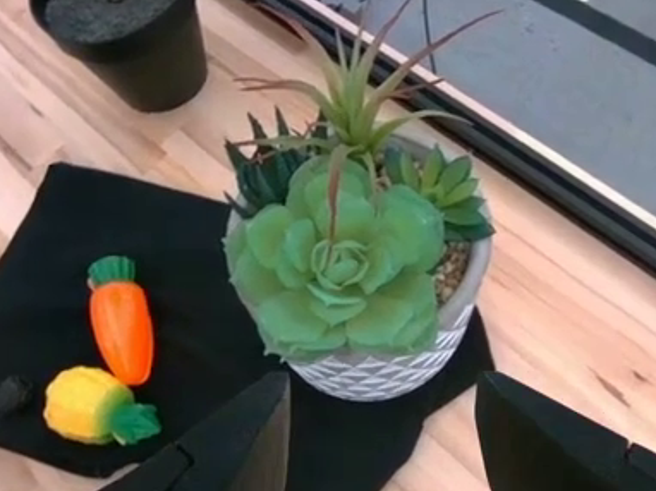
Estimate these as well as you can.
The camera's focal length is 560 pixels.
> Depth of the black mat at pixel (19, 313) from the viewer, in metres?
0.42 metres
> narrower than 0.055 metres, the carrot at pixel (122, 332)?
yes
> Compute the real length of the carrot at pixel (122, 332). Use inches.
4 inches
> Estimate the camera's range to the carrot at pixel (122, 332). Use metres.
0.38 metres
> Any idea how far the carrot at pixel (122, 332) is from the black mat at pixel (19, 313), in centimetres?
10 centimetres
